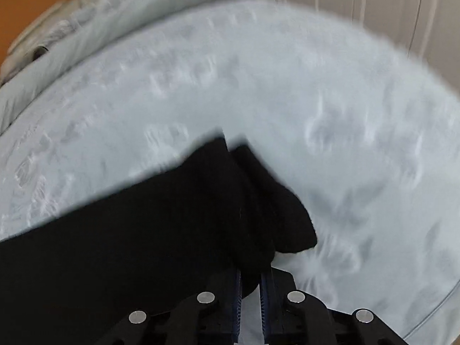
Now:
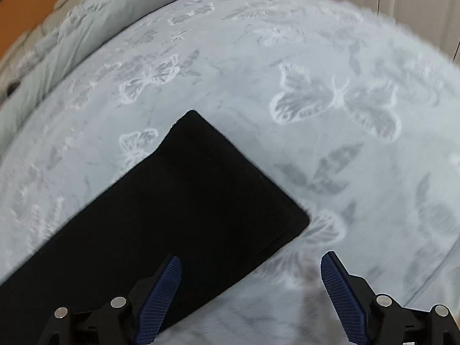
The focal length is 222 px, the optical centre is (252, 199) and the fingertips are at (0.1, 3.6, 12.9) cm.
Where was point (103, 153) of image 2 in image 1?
[125, 139]
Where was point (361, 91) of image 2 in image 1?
[391, 130]
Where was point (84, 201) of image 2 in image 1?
[98, 187]
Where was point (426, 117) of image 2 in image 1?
[446, 166]
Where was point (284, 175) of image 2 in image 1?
[312, 199]
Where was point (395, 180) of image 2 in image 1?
[410, 222]
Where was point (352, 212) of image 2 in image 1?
[368, 247]
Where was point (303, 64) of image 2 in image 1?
[341, 92]
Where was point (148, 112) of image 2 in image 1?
[179, 107]
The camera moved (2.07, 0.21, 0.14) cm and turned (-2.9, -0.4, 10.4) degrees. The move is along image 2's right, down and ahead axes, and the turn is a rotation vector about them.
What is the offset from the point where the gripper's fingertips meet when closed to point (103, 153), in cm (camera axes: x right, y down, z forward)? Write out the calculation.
Match in image 1: (125, 139)
Lens distortion: too large to triangulate
Depth by eye ~ 21.8 cm
Right of the camera ~ -17.7 cm
Down from the camera ~ -5.6 cm
From the fingertips = (right, down, depth) - fingertips = (-17.7, -5.6, 21.8) - (0.1, 3.6, 12.9) = (-17.8, -9.2, 8.9) cm
Would the fingertips close on that exact spot? no
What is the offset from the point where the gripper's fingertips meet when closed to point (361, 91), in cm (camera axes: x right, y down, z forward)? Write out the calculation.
Match in image 1: (391, 130)
Lens distortion: too large to triangulate
Depth by eye ~ 18.1 cm
Right of the camera ~ 10.8 cm
Down from the camera ~ -10.6 cm
From the fingertips = (right, down, depth) - fingertips = (10.8, -10.6, 18.1) - (0.1, 3.6, 12.9) = (10.7, -14.2, 5.2) cm
Would the fingertips close on that exact spot? no
